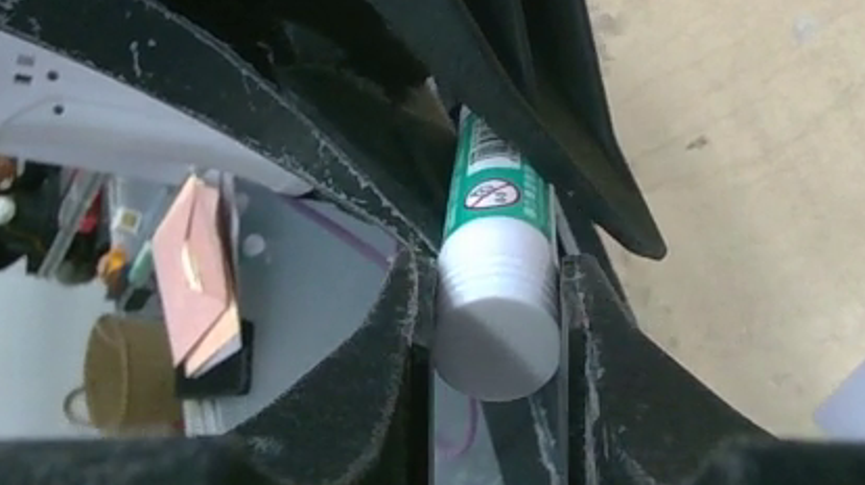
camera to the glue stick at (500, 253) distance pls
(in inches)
Roughly 5.5 inches
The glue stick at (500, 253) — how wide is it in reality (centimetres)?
Roughly 1.8 centimetres
